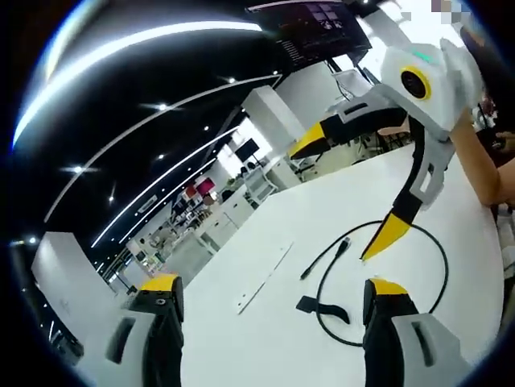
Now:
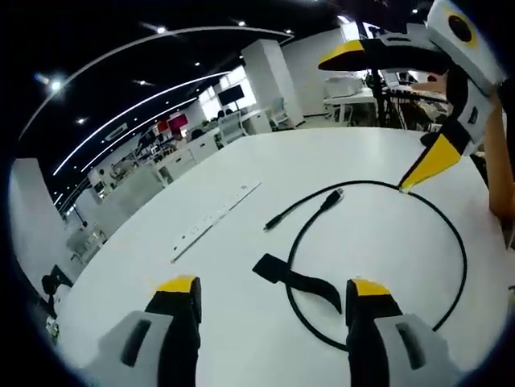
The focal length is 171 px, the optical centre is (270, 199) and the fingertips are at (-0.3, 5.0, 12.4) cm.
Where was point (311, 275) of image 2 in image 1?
[332, 304]
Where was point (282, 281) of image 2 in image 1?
[314, 310]
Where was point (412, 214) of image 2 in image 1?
[407, 242]
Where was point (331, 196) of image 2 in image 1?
[341, 245]
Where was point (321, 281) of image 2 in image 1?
[336, 307]
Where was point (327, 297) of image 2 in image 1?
[341, 316]
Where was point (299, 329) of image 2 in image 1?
[329, 342]
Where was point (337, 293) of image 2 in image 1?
[346, 313]
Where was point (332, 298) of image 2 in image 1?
[343, 316]
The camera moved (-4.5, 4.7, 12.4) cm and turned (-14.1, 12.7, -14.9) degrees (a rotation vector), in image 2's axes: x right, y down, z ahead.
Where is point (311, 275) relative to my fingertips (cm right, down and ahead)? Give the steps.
Match in image 1: (332, 304)
Lens distortion: too large to triangulate
Estimated depth ≈ 19.2 cm
Right of the camera ≈ 5.1 cm
Down from the camera ≈ 9.4 cm
Offset = (right, down, depth) - fingertips = (5.1, 9.4, 19.2) - (-0.3, 5.0, 12.4) = (5.4, 4.4, 6.8) cm
Between the fingers? no
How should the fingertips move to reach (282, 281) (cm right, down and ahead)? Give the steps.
Match in image 1: (314, 310)
Lens distortion: too large to triangulate
Estimated depth ≈ 19.9 cm
Right of the camera ≈ 1.6 cm
Down from the camera ≈ 10.4 cm
Offset = (right, down, depth) - fingertips = (1.6, 10.4, 19.9) - (-0.3, 5.0, 12.4) = (1.9, 5.4, 7.5) cm
Between the fingers? no
